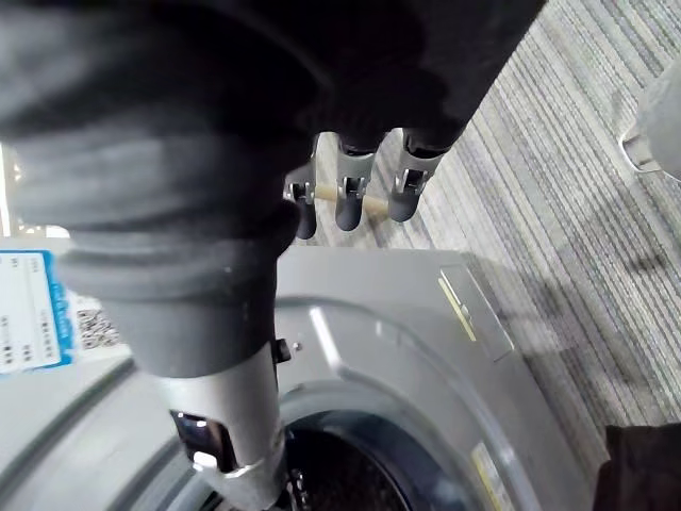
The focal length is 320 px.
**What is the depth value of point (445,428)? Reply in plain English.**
About 0.308 m.

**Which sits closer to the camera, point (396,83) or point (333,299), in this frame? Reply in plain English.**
Point (396,83) is the nearer one.

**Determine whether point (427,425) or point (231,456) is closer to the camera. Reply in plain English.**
It looks like point (231,456) is nearer.

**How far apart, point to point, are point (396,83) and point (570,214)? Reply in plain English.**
Roughly 0.486 m.

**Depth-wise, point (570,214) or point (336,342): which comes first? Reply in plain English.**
Point (336,342), by the look of it.

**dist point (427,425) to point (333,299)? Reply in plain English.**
roughly 0.143 m

